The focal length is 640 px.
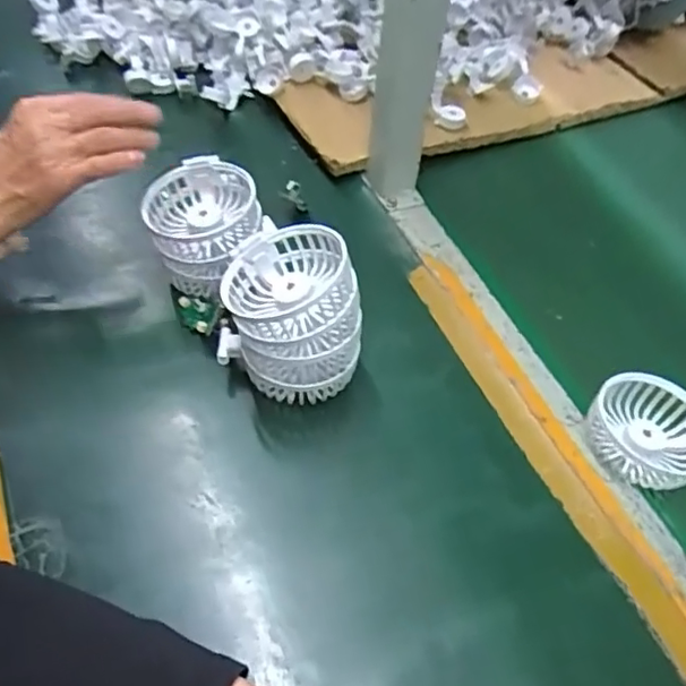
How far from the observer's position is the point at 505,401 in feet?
1.637

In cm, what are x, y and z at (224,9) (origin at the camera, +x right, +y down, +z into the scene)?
(-13.1, -35.5, 76.3)

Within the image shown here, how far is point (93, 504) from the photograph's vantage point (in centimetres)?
43.1

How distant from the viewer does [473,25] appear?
2.640 ft

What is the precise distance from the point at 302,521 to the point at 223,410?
111 mm

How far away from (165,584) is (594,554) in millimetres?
283

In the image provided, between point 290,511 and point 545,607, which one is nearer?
point 545,607

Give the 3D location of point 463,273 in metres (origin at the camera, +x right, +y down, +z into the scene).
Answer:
(0.107, -0.056, 0.593)

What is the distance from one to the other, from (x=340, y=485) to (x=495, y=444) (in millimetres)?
121

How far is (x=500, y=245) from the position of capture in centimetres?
77.4

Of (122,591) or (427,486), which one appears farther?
(427,486)

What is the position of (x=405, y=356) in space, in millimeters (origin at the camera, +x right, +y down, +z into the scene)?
(51, 16, 533)

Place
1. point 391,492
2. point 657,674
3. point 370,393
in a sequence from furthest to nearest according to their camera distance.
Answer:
1. point 370,393
2. point 391,492
3. point 657,674

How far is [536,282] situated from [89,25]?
57.5 centimetres

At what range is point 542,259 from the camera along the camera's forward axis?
788 millimetres

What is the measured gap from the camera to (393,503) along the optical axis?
448 millimetres

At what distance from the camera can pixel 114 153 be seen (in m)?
0.487

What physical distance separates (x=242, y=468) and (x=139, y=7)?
60.0 cm

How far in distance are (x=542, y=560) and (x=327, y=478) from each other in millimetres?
158

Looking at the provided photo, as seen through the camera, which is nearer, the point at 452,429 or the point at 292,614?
the point at 292,614

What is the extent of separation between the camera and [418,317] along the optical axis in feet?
1.836

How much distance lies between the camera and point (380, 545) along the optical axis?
42.3cm

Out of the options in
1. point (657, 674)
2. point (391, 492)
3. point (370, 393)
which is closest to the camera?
point (657, 674)
